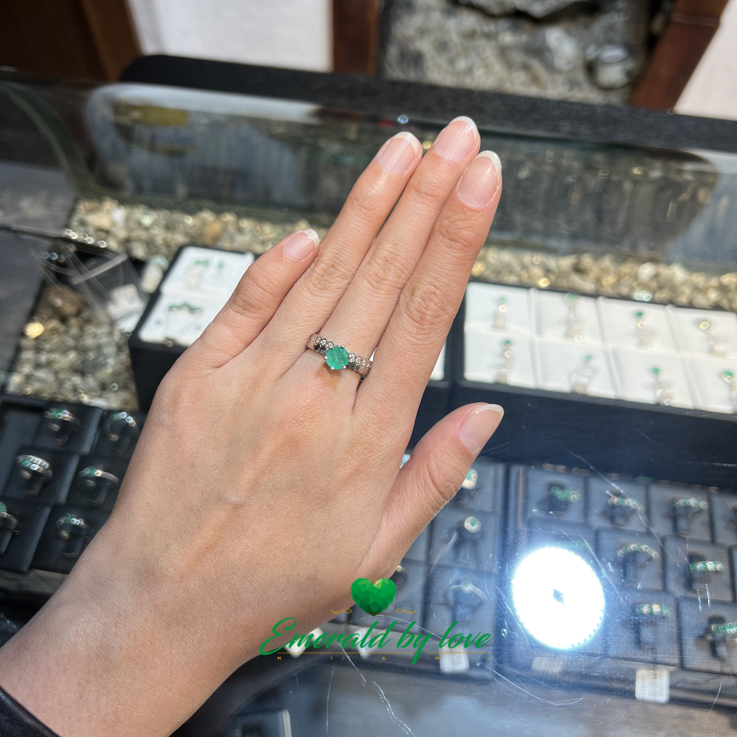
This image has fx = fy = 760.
- The double band ring at (338, 355) is how far from the camera? Tell me briefly.
- It's 208mm away.
- Say whether the point at (298, 431) is located less than 440mm from the camera that shot this.
- yes
- What depth would a depth sensor at the camera report for the point at (520, 529)? Tell me briefly.
- The depth is 218mm.
- Quick one: depth of the point at (420, 253)? Tell me briefly.
- Its depth is about 216mm.
